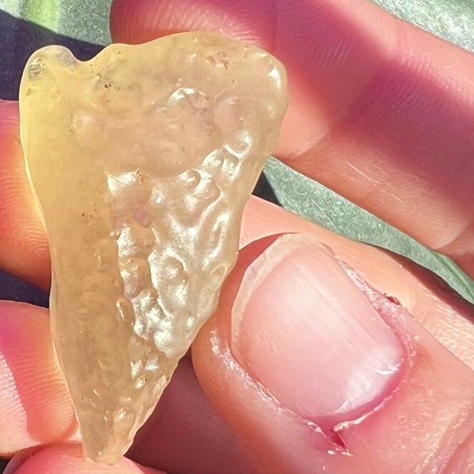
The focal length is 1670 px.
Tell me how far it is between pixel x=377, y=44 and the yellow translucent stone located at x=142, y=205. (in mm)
36 mm
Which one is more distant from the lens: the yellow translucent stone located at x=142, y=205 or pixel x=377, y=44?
pixel x=377, y=44
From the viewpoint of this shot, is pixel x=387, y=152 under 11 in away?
yes
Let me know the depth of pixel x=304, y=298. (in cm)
13.4 cm
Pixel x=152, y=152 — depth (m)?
0.139 m
